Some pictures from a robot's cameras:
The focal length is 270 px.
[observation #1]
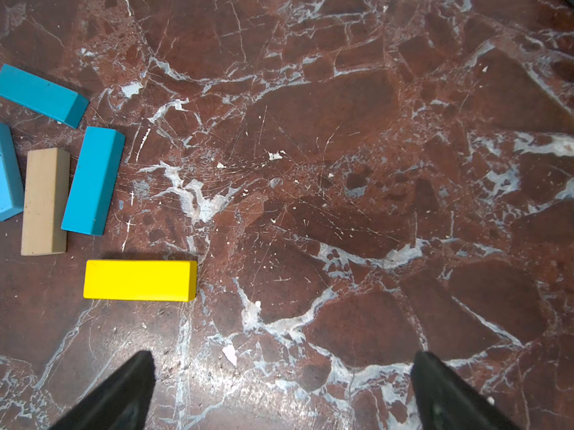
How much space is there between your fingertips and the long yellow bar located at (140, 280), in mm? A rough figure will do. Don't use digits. one hundred seventy-two millimetres
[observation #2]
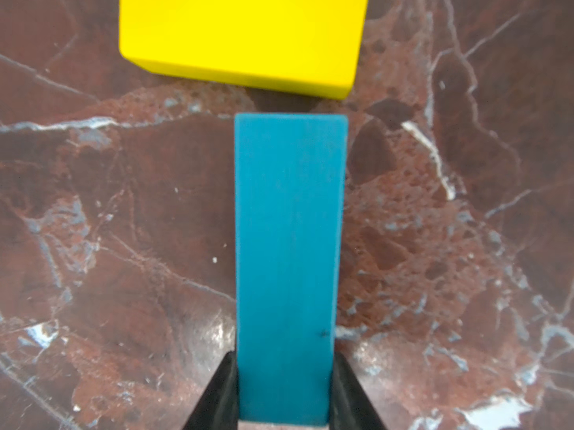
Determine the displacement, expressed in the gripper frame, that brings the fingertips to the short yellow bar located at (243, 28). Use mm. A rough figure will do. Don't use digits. ten millimetres to the left, ninety-five millimetres up and thirteen millimetres forward
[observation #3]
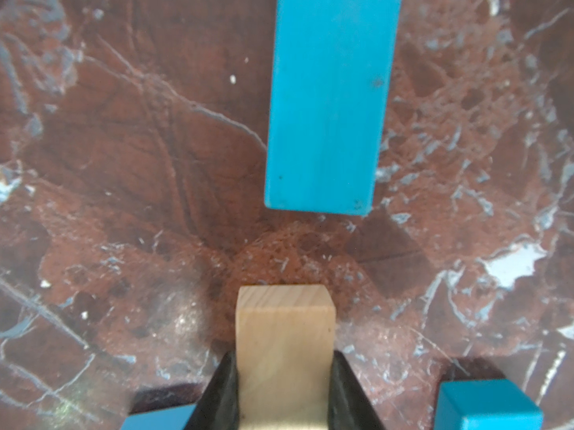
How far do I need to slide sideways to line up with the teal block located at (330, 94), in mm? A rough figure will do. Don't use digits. eleven millimetres to the right
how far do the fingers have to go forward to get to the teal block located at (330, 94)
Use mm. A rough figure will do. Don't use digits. nine millimetres
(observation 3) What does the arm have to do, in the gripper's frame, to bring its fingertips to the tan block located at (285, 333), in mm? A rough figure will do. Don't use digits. zero millimetres to the right, twenty-one millimetres up and seven millimetres back
